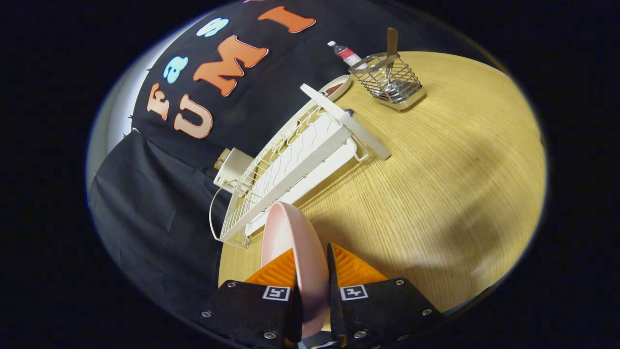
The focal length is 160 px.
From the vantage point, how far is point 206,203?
2.733 ft

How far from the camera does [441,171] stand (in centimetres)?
13.2

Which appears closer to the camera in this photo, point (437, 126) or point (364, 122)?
point (437, 126)

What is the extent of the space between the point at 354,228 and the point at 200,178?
3.466 ft

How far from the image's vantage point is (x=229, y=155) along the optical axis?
0.607 m

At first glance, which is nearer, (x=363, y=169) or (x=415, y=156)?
(x=415, y=156)

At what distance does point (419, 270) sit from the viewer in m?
0.096

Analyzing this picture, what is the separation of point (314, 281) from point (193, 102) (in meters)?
0.991

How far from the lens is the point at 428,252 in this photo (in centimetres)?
10.1

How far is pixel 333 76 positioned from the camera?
22.35 inches

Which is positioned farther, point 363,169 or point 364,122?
point 364,122

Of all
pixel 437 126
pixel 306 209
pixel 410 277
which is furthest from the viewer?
pixel 306 209

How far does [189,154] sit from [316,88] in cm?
91.0

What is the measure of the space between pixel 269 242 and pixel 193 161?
3.346 ft

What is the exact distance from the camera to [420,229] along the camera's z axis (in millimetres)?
121

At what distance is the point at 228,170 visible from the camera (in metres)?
0.556

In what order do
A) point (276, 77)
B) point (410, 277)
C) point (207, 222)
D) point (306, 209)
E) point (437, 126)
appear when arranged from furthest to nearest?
point (207, 222)
point (276, 77)
point (306, 209)
point (437, 126)
point (410, 277)

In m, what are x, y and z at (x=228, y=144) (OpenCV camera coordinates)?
(-0.512, -0.247, 0.824)

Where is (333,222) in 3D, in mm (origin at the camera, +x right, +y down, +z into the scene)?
(26, 65, 210)

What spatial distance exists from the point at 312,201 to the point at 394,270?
0.607ft

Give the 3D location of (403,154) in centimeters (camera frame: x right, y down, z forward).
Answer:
(11.7, -4.0, 18.4)

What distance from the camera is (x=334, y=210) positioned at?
0.222 metres

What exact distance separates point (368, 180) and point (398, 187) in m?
0.049
